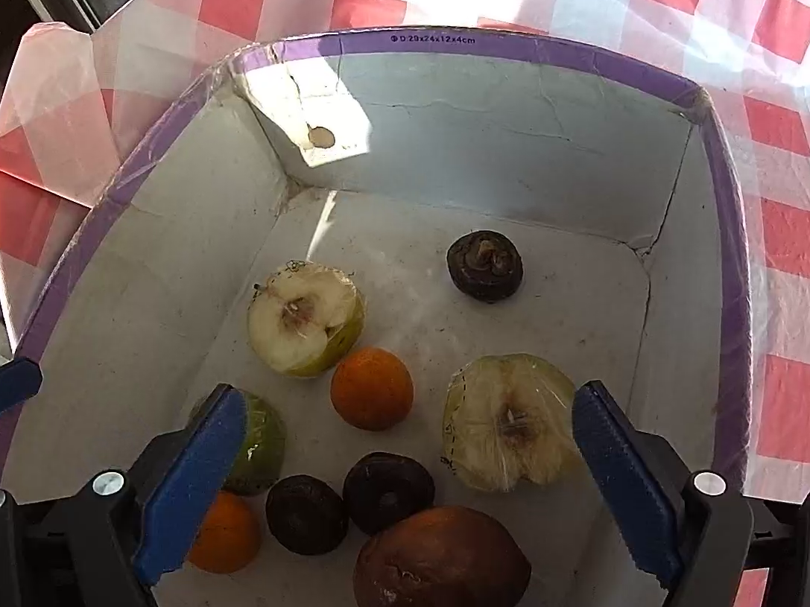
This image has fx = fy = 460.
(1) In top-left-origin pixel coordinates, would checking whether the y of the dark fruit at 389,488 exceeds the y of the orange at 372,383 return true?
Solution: yes
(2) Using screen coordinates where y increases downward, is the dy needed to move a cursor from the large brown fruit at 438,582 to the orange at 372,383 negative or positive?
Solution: negative
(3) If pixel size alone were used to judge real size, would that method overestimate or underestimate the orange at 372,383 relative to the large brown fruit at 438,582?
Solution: underestimate
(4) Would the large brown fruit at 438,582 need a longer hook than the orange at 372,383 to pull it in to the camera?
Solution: no
